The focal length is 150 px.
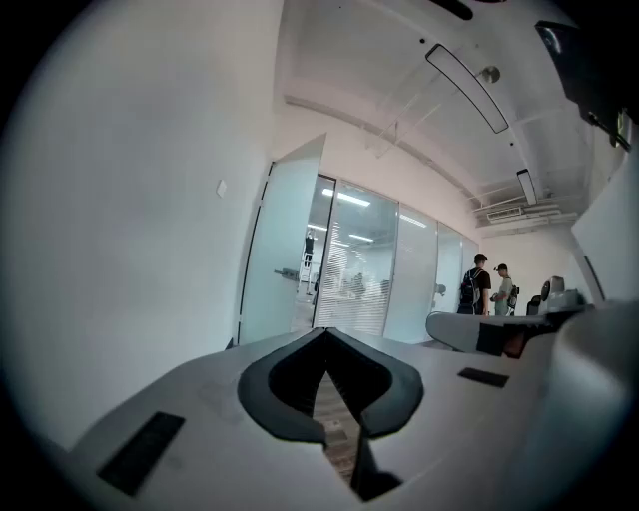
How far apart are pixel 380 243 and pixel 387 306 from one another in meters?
0.97

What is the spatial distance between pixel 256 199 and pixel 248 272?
852 millimetres

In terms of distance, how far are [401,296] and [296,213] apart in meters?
2.05

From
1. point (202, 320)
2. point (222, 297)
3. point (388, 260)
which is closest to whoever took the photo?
point (202, 320)

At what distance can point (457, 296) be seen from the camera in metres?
2.69

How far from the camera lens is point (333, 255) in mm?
1884

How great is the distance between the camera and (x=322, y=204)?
1.87m

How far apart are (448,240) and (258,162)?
358.8cm

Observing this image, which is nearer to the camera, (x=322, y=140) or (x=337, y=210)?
(x=322, y=140)

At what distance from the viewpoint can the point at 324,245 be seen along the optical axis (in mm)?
1863

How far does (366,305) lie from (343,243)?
94.0cm

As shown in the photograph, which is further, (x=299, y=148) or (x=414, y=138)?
(x=414, y=138)

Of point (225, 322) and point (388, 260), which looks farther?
point (388, 260)

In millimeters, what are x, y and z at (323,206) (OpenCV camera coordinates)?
(26, -618, 1877)

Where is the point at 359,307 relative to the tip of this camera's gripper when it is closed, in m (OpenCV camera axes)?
(0.514, 0.687, 1.862)

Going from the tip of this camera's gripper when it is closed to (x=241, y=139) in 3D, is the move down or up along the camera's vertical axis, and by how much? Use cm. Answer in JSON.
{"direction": "up", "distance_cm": 82.6}

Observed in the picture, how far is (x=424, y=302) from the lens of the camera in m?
2.35

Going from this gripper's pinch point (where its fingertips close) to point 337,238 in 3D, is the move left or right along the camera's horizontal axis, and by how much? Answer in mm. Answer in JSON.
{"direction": "right", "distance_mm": 197}

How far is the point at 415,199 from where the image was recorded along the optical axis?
7.631ft

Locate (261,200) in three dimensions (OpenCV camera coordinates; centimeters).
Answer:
(-71.1, -63.4, 163.6)

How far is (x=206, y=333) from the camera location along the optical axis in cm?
83.0

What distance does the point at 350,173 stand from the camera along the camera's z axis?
197.2 centimetres

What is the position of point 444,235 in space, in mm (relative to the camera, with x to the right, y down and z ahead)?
(2497, -391, 2559)

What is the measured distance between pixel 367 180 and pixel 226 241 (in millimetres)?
2001

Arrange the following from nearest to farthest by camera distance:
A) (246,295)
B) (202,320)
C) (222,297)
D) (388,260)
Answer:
(202,320)
(222,297)
(246,295)
(388,260)

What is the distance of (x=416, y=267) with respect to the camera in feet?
7.51

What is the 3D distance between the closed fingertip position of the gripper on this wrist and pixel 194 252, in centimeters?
84.2
